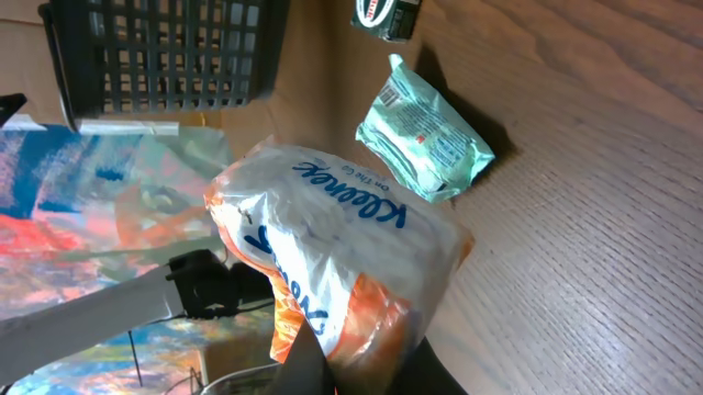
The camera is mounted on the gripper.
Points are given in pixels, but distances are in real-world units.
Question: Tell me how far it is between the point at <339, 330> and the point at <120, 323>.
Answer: about 49.0 cm

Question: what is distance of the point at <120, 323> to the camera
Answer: about 44.3 cm

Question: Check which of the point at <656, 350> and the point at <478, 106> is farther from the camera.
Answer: the point at <478, 106>

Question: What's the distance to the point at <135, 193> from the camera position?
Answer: about 100.4 cm

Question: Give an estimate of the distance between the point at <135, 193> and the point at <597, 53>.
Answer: about 110.3 cm

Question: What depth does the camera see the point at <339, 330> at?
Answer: about 6.7 cm

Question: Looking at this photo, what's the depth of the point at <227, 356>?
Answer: about 165.2 cm

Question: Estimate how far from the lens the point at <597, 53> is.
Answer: about 17.9 cm

